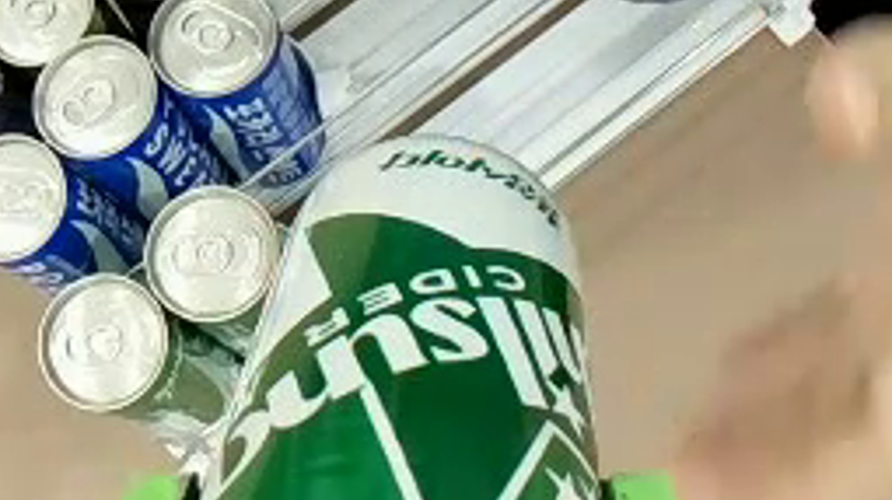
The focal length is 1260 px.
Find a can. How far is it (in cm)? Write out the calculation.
Position in the image: (222, 54)
Edge pixels: (196, 118), (297, 43)
Span in the image = √((297 − 196)² + (118 − 43)²) = 126 px
Real span ≈ 5.0 cm
Distance from the camera = focal length × real span ÷ span in the image = 1260 × 5.0 ÷ 126 = 50.0 cm
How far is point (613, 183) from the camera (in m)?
0.598
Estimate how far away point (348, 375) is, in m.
0.132
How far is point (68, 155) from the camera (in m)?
0.487
